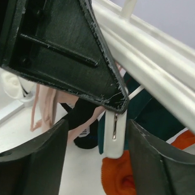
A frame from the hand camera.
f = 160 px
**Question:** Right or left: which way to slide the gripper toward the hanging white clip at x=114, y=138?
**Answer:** It's right for the hanging white clip at x=114, y=138.

